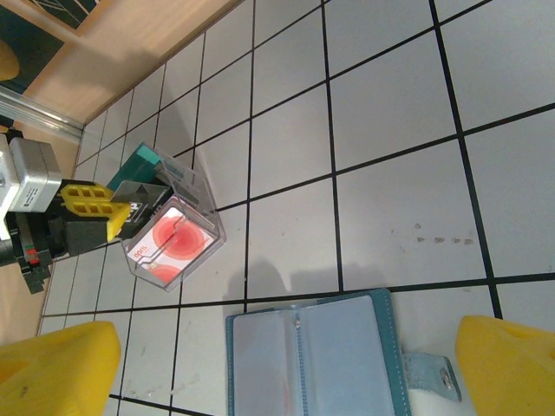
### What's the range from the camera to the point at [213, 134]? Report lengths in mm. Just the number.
423

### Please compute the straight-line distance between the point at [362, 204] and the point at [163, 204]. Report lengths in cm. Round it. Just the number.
20

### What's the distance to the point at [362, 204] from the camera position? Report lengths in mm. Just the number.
268

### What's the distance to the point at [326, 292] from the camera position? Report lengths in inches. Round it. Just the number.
11

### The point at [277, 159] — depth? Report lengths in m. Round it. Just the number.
0.34

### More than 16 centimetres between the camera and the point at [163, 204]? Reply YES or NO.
YES

